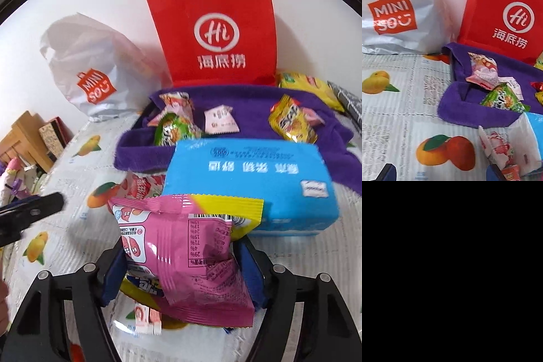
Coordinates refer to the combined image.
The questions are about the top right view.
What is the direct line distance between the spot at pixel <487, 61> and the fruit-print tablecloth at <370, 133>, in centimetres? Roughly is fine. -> 24
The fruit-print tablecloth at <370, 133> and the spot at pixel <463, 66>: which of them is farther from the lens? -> spot at pixel <463, 66>
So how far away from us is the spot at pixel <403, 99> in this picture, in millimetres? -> 242
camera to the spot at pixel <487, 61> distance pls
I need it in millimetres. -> 284
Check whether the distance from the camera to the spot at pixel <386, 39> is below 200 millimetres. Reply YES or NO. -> NO.
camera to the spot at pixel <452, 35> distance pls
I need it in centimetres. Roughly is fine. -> 39
